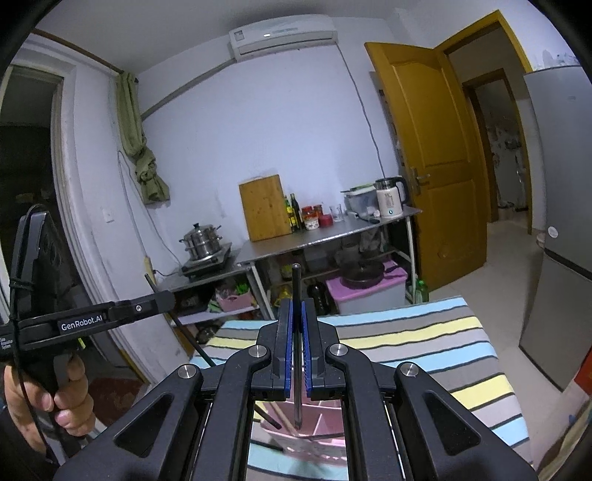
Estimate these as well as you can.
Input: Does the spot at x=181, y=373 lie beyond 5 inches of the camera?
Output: nope
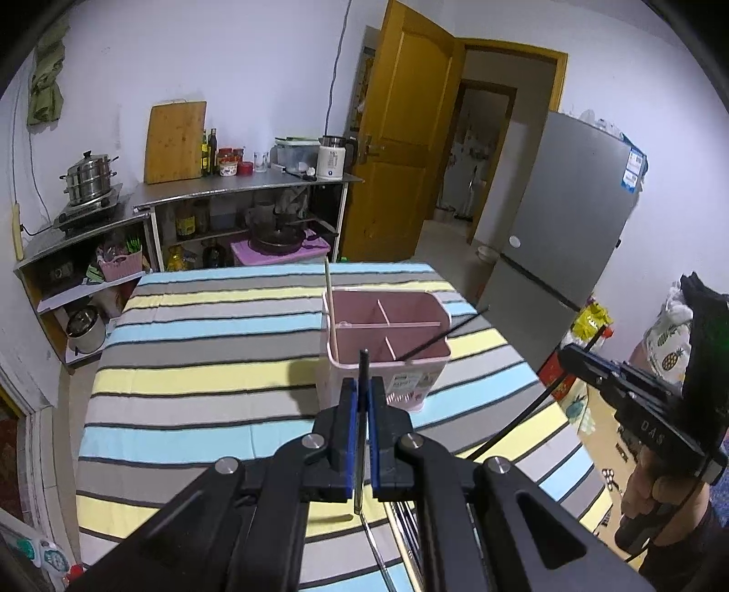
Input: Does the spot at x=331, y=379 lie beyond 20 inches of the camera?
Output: nope
